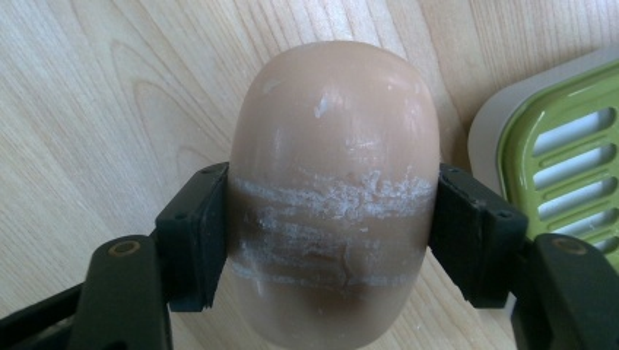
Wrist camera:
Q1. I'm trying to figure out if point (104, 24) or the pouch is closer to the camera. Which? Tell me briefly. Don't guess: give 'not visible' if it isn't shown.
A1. not visible

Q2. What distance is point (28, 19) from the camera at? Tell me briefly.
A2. From the lens, point (28, 19) is about 4.4 inches away.

